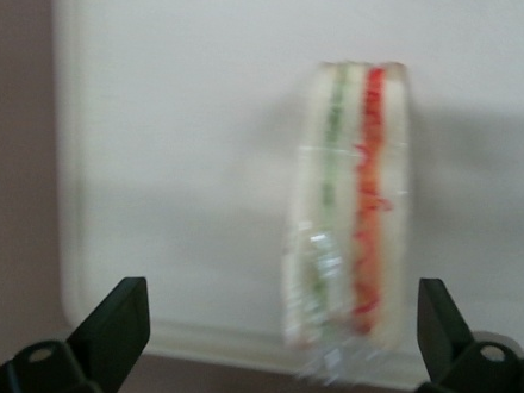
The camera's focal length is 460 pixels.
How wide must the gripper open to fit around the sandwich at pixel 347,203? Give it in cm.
5

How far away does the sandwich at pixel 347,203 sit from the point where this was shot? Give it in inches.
8

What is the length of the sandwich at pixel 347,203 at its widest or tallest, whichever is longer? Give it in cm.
14

